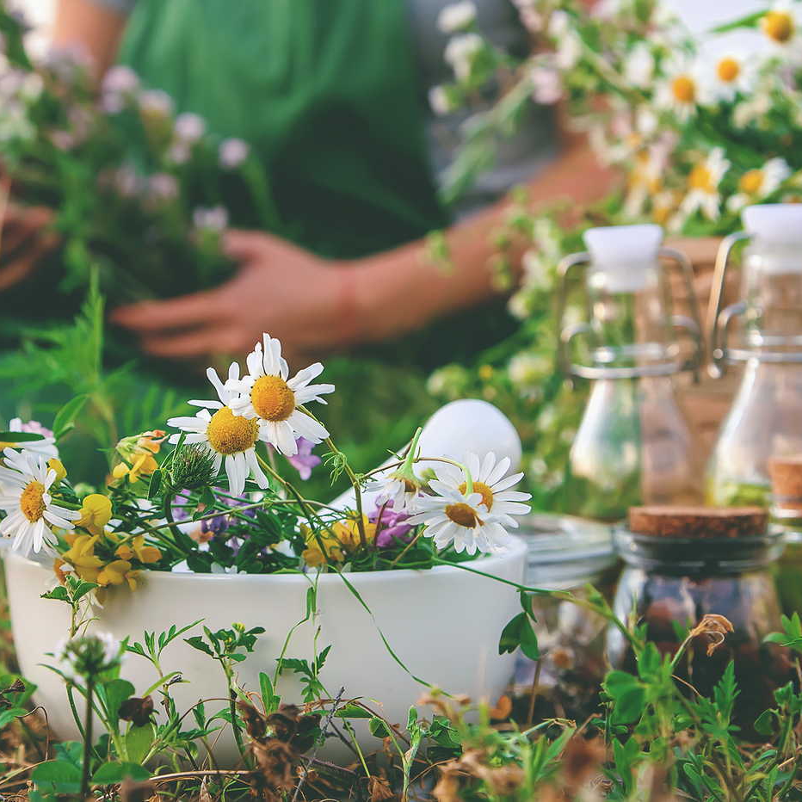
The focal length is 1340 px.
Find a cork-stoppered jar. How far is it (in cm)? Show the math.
Pixel: (700, 589)
Endpoints: (654, 507), (765, 706)
Size in the image = sqrt((765 - 654)^2 + (706 - 507)^2) = 228 px
Real size ≈ 8.4 cm
Depth = focal length * real size / size in the image = 1340 * 8.4 / 228 = 49.4 cm
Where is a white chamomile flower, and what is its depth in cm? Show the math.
Pixel: (225, 435)
Endpoints: (209, 372), (260, 486)
Size in the image = sqrt((260 - 209)^2 + (486 - 372)^2) = 125 px
Real size ≈ 3.8 cm
Depth = focal length * real size / size in the image = 1340 * 3.8 / 125 = 40.7 cm
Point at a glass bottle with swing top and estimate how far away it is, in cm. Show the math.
Pixel: (778, 348)
Endpoints: (759, 503), (796, 203)
Size in the image = sqrt((796 - 759)^2 + (503 - 203)^2) = 302 px
Real size ≈ 13.2 cm
Depth = focal length * real size / size in the image = 1340 * 13.2 / 302 = 58.6 cm
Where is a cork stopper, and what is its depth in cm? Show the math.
Pixel: (697, 521)
Endpoints: (627, 521), (767, 522)
Size in the image = sqrt((767 - 627)^2 + (522 - 521)^2) = 140 px
Real size ≈ 5.1 cm
Depth = focal length * real size / size in the image = 1340 * 5.1 / 140 = 48.8 cm
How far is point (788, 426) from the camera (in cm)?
57.3
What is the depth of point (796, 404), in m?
0.577
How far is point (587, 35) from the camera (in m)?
0.815
